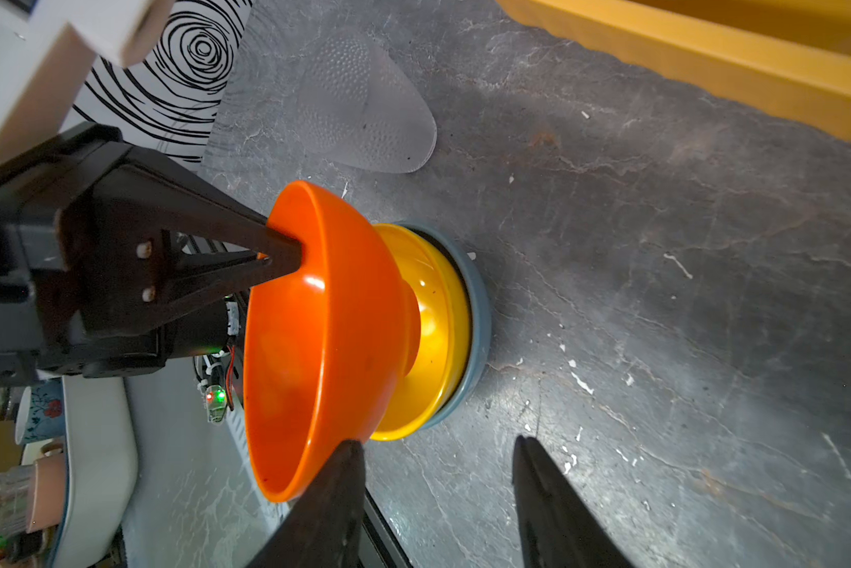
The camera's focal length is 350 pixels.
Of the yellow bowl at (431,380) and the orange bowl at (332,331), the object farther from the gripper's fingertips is the yellow bowl.
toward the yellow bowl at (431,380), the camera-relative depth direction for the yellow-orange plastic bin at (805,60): farther
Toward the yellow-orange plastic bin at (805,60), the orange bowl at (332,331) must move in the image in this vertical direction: up.
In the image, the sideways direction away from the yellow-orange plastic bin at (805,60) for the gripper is left.
